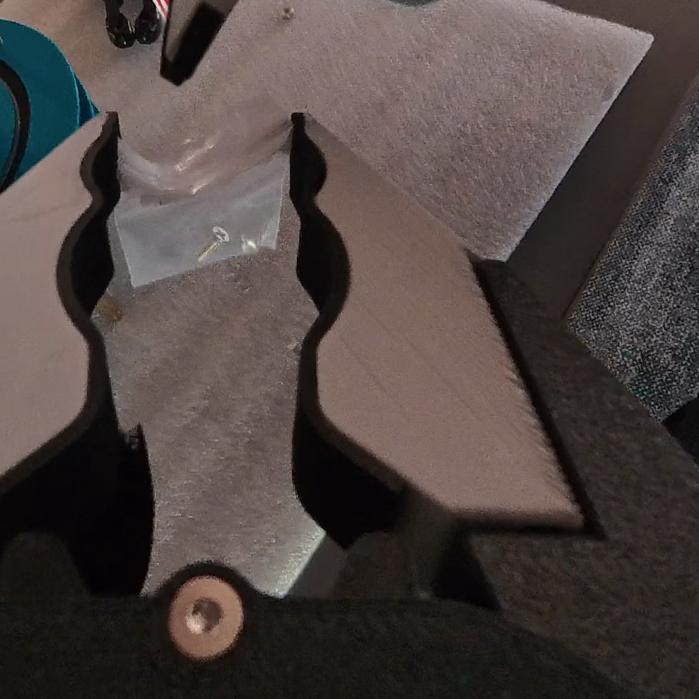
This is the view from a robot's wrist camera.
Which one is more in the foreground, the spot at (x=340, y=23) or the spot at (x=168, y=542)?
the spot at (x=168, y=542)

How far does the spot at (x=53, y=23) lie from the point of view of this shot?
0.280 metres

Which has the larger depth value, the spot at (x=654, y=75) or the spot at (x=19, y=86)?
the spot at (x=654, y=75)

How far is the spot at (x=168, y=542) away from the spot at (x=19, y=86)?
0.142 metres

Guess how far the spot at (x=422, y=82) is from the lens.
0.246 metres

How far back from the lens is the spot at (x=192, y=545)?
0.203 metres

